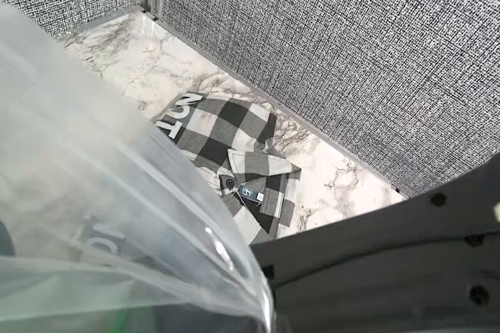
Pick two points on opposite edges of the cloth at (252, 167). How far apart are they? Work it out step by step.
Physical span ≈ 24.2 cm
Edge pixels: (193, 92), (291, 217)
Span in the image = √((291 - 193)² + (217 - 92)²) = 159 px
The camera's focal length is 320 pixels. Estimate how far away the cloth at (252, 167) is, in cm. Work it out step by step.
Distance from the camera = focal length × physical span / span in the image = 320 × 24.2 / 159 = 48.7 cm
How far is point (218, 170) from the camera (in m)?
0.45
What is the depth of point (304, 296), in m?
0.11
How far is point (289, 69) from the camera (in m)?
0.64
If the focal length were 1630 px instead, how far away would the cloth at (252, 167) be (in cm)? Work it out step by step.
Distance from the camera = focal length × physical span / span in the image = 1630 × 24.2 / 159 = 248.1 cm
